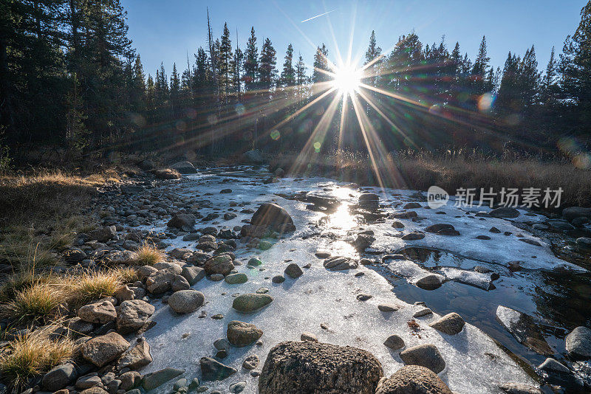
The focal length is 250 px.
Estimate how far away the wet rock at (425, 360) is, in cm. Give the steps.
Endpoints: (400, 353), (445, 365)
Real size: about 36.3 cm
Apparent size = sqrt((445 - 400)^2 + (365 - 353)^2) = 47 px
Depth = focal length * real size / apparent size = 250 * 36.3 / 47 = 193.1 cm
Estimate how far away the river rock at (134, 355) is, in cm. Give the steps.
Endpoints: (146, 341), (118, 369)
Real size: about 30.7 cm
Apparent size = sqrt((146 - 118)^2 + (369 - 341)^2) = 40 px
Depth = focal length * real size / apparent size = 250 * 30.7 / 40 = 191.9 cm
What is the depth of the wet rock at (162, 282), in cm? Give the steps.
Endpoints: (145, 282), (172, 282)
Real size: about 30.7 cm
Apparent size = 172 - 145 = 27 px
Depth = focal length * real size / apparent size = 250 * 30.7 / 27 = 284.3 cm
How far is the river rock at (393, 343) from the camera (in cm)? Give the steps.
Endpoints: (383, 343), (404, 343)
Real size: about 18.1 cm
Apparent size = 404 - 383 = 21 px
Depth = focal length * real size / apparent size = 250 * 18.1 / 21 = 215.5 cm
